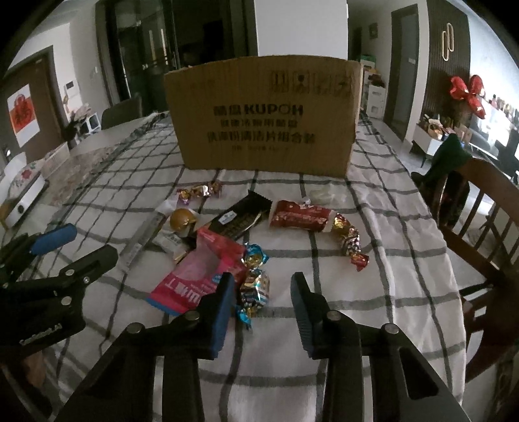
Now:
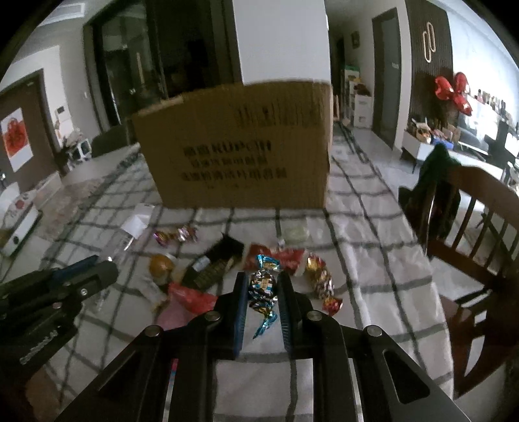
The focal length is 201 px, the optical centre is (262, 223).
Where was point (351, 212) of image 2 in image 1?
[371, 183]
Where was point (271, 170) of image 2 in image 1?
[301, 135]
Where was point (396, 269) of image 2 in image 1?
[413, 238]
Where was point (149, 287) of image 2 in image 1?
[170, 239]
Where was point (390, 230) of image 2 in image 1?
[406, 203]
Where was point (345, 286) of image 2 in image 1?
[370, 245]
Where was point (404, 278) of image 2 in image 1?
[421, 247]
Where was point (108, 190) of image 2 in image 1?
[121, 156]
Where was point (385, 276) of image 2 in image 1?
[404, 242]
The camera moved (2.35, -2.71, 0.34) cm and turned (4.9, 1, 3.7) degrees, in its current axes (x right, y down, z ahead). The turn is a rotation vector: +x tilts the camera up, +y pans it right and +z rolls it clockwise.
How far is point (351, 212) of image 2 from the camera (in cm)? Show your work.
Same point in image 1: (371, 183)
Lens distortion: too large to triangulate
Depth ≈ 23.5 cm
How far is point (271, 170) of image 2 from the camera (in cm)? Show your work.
Same point in image 1: (301, 135)
Lens distortion: too large to triangulate
Depth ≈ 21.5 cm
